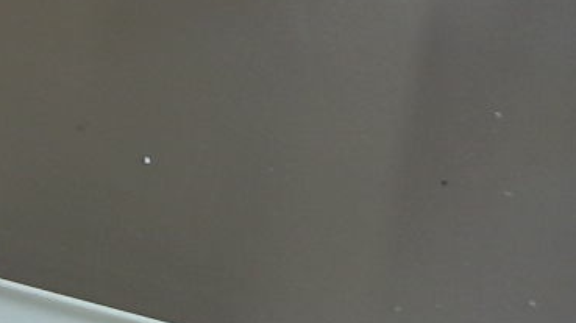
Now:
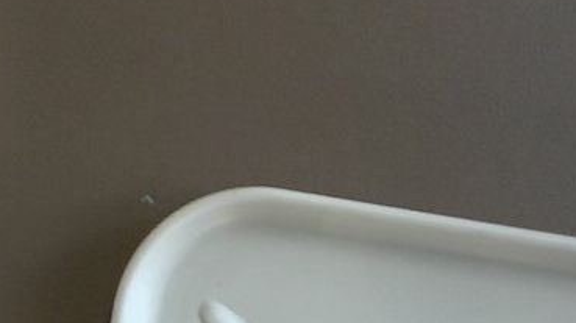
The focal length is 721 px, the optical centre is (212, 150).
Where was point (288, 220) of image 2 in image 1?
out of view
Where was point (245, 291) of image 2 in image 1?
out of view
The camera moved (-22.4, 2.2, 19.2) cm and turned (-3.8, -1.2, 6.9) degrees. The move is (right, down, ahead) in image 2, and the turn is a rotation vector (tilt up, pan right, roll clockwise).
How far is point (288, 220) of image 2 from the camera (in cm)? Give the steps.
Same point in image 1: out of view, so can't triangulate
Estimated depth: about 17.7 cm
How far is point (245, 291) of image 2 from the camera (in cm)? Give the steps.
Same point in image 1: out of view, so can't triangulate
Estimated depth: about 18.2 cm
